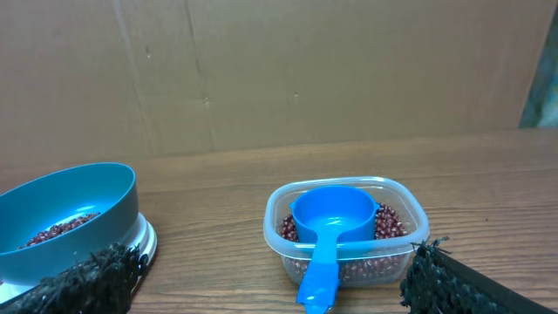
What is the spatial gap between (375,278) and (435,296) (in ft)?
0.686

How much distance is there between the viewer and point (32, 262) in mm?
247

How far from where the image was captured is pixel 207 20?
53.9cm

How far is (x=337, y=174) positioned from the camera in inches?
19.75

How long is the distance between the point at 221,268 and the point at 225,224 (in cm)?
8.0

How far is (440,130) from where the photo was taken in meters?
0.613

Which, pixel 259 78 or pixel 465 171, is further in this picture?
pixel 259 78

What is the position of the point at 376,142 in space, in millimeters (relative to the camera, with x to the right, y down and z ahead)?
(213, -28, 605)

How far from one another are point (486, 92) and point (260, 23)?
47.7cm

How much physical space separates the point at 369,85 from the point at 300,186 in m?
0.337

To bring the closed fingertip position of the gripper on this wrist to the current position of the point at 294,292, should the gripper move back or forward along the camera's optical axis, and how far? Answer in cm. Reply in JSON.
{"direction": "forward", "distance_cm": 19.8}

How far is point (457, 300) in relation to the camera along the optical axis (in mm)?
72

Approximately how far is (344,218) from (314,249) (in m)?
0.106

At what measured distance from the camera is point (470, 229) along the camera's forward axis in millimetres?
347

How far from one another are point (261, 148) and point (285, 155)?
0.068 m

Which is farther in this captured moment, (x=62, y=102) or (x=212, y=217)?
(x=62, y=102)

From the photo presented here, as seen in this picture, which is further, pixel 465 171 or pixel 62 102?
pixel 62 102

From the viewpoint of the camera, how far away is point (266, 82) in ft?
1.918

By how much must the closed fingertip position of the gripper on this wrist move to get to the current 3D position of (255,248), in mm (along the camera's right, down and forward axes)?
(-27, 82, 262)

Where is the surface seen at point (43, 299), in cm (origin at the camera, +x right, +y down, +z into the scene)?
(-5.1, 3.2, 6.1)

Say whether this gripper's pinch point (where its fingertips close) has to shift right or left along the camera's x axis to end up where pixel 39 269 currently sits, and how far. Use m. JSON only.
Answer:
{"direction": "left", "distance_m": 0.214}

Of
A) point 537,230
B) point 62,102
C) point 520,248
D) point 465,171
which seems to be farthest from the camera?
point 62,102

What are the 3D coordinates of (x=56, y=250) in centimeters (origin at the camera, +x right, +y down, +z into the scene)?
(-19.9, 8.6, 25.3)

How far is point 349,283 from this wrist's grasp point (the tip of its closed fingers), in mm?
211

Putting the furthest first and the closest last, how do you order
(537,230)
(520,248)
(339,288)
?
(537,230) > (520,248) > (339,288)

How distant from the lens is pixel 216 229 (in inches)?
15.63

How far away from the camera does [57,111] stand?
629 mm
